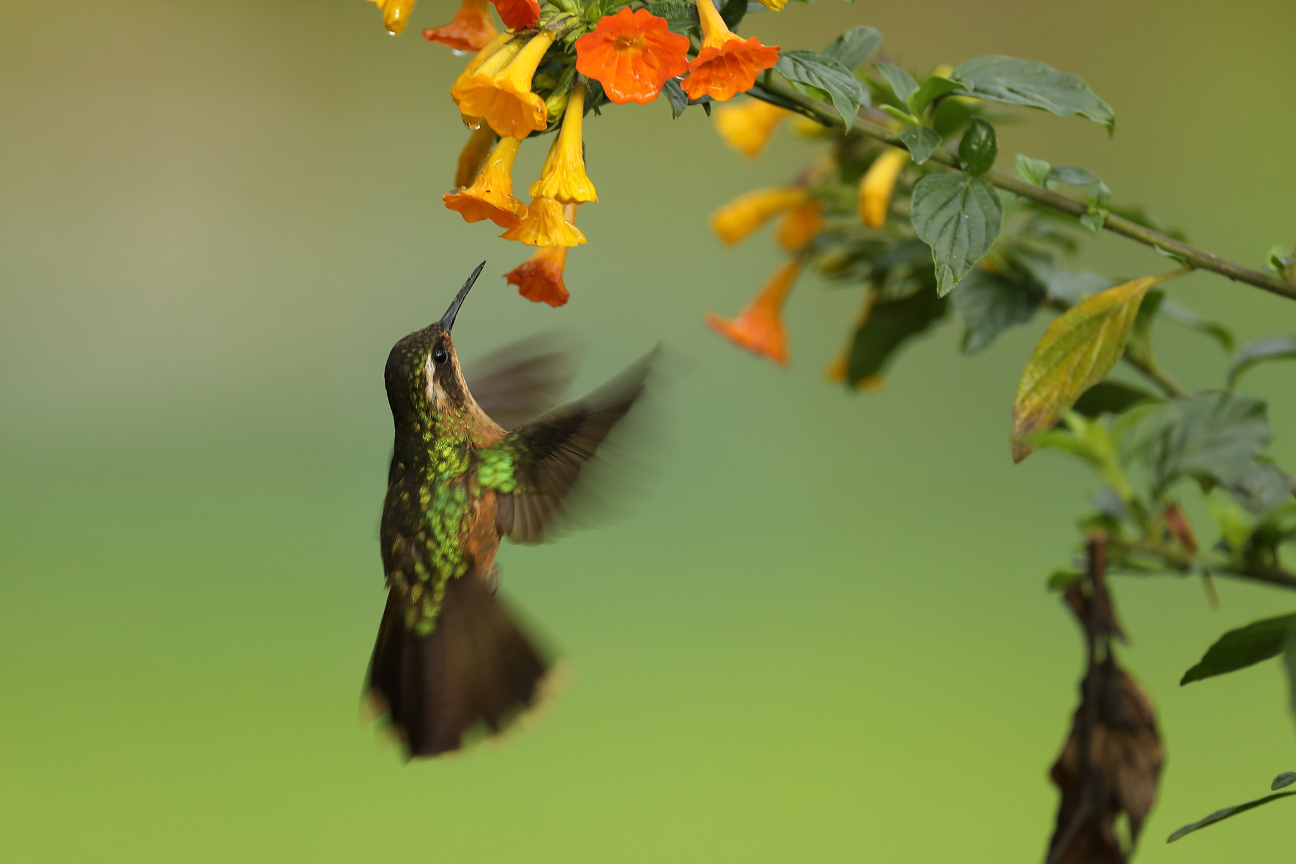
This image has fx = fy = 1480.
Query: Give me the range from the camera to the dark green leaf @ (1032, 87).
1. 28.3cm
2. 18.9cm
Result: 1
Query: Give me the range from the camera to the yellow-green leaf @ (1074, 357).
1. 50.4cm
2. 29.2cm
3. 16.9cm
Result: 2
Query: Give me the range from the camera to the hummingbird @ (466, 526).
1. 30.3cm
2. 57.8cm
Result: 1
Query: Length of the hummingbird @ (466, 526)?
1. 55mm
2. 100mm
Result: 2
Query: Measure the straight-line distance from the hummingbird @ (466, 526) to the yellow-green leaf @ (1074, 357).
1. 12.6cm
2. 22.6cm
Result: 1
